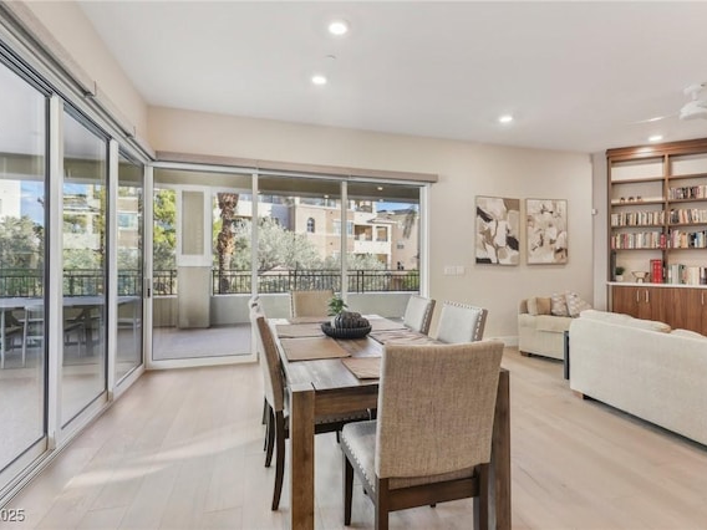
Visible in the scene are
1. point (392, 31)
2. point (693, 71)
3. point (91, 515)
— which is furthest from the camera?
point (693, 71)

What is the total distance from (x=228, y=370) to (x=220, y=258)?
1.32m

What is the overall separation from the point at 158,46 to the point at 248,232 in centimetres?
206

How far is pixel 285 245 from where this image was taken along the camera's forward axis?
15.1ft

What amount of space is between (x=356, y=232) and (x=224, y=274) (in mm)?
1762

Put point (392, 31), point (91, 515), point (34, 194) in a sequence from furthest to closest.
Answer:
point (392, 31), point (34, 194), point (91, 515)

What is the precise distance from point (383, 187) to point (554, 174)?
2661mm

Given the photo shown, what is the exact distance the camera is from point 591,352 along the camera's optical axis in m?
3.10

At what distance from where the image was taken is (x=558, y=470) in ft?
7.04

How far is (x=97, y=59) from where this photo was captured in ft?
8.73

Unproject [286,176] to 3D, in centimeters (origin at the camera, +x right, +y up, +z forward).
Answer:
(-82, 109, 444)

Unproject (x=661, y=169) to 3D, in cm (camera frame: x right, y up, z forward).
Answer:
(444, 138, 524)

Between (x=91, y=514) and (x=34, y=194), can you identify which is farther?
(x=34, y=194)

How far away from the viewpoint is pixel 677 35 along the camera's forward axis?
2.63 m

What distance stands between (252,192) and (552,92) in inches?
133

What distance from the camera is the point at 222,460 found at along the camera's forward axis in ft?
7.33

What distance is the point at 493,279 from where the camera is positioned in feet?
17.1

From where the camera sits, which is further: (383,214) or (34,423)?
(383,214)

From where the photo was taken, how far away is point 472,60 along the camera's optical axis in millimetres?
2996

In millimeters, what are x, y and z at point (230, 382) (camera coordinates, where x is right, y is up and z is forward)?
(-1240, -1186, 3646)

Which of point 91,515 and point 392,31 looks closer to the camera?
point 91,515

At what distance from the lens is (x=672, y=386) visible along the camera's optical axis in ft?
8.14

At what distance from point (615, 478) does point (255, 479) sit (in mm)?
2048
